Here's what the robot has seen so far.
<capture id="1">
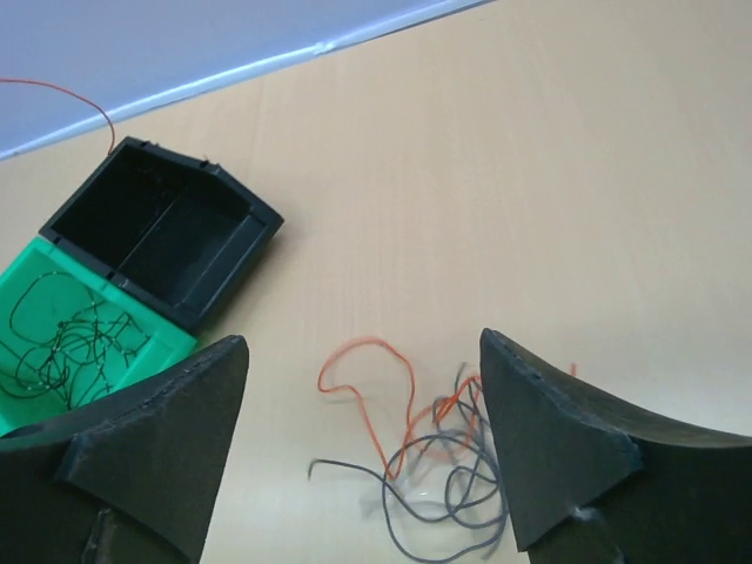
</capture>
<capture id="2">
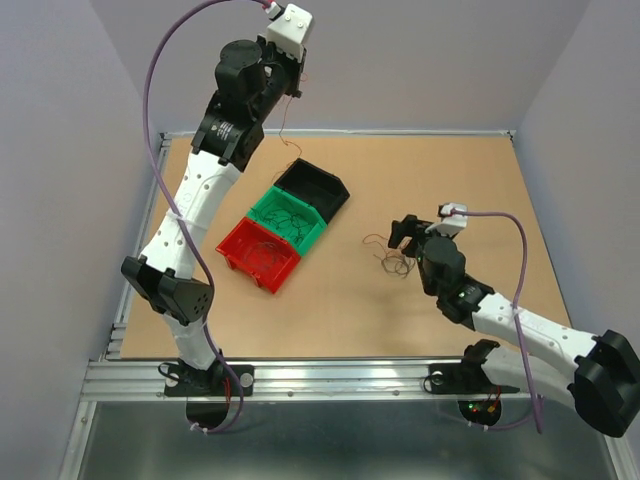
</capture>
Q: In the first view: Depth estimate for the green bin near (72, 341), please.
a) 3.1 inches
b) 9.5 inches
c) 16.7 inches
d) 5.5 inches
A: c)
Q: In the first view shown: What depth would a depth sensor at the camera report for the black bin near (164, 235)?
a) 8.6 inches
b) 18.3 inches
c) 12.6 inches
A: b)
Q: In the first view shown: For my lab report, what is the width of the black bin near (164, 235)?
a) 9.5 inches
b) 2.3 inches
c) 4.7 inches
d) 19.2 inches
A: c)
